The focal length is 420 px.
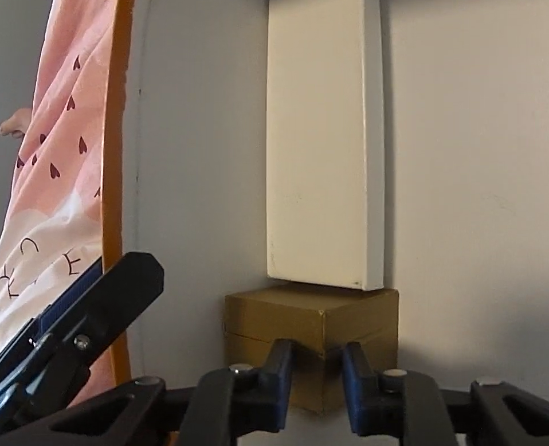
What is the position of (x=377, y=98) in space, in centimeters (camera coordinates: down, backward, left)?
(-5.3, -17.4, -4.3)

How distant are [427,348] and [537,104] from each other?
11.5 centimetres

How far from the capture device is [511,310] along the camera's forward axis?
0.152 m

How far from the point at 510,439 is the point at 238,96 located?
0.175 m

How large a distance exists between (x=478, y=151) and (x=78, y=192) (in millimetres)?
286

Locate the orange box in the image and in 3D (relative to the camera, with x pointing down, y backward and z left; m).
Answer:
(121, 185), at (-0.014, -0.153, 0.057)

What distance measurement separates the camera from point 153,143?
16.2 centimetres

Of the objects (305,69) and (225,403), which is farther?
(305,69)

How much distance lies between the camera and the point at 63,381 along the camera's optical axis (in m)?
0.106

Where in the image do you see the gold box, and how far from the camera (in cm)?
(267,320), 16.1 cm

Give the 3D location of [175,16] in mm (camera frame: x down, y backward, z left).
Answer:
(-88, -166, 44)

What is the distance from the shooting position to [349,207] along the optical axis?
0.180 metres

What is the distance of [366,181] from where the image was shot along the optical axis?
0.174 meters

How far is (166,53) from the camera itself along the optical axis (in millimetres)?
164

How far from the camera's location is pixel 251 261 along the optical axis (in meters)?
0.199

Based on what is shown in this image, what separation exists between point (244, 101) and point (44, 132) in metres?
0.283

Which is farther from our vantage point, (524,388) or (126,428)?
(524,388)

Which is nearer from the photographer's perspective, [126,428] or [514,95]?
[126,428]

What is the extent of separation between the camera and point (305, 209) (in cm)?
19.4
